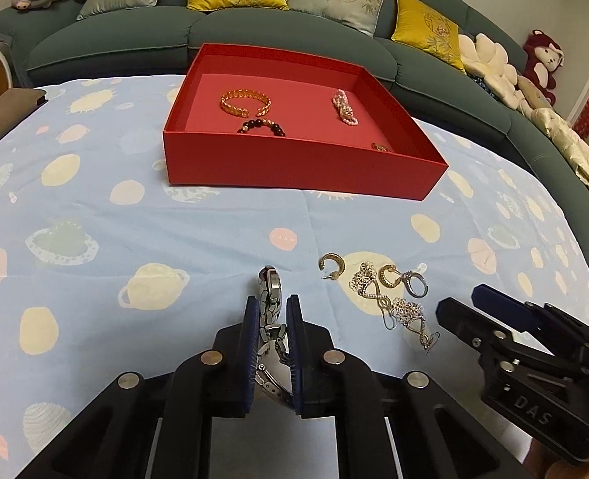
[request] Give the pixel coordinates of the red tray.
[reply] [296, 168]
